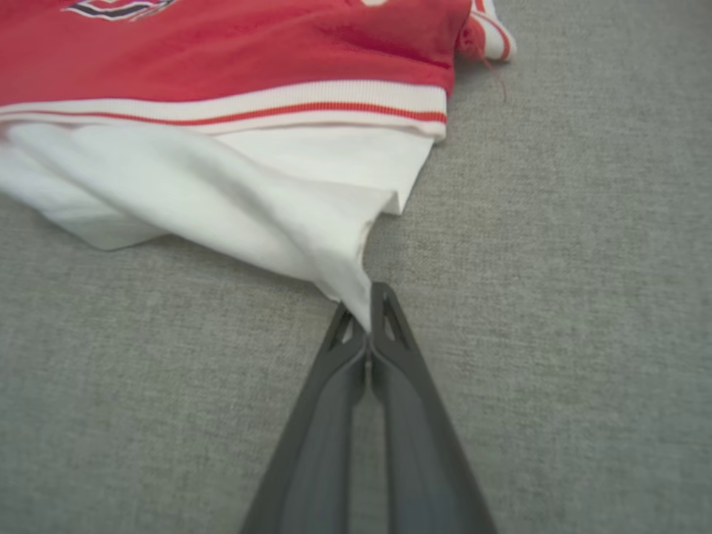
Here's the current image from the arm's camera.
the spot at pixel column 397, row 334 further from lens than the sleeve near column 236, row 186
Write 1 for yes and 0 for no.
0
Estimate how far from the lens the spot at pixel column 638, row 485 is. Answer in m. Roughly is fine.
0.08 metres
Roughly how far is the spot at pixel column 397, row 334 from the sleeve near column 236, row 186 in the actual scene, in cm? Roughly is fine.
6 centimetres
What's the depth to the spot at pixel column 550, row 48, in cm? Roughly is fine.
14 centimetres
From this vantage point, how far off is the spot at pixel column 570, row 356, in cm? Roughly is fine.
9 centimetres
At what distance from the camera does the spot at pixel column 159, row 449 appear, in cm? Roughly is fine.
9 centimetres
